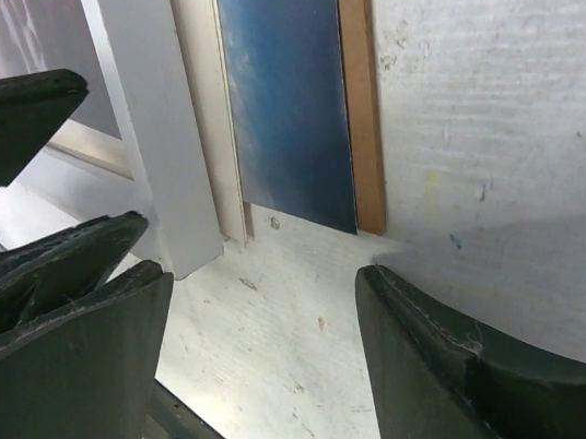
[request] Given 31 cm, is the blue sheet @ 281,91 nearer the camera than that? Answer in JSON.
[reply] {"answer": true}
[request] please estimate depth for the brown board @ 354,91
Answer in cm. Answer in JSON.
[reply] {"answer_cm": 12.4}
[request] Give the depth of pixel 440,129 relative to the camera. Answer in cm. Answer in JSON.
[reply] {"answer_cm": 11.4}
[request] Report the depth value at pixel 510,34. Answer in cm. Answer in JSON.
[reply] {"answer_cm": 9.5}
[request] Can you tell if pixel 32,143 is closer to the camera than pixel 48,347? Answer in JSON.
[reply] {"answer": false}
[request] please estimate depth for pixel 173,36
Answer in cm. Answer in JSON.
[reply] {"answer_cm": 15.7}
